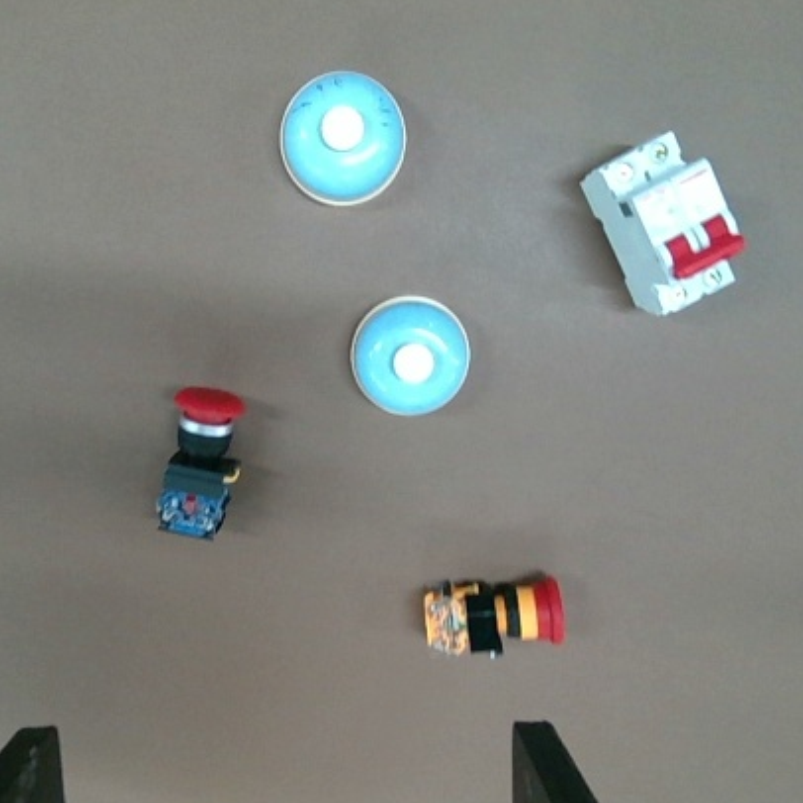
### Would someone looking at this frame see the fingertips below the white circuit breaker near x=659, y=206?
yes

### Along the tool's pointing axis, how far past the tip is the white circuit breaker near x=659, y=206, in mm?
189 mm

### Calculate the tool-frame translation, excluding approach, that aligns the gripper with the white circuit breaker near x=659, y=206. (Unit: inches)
right: 6.1 in, then up: 5.9 in

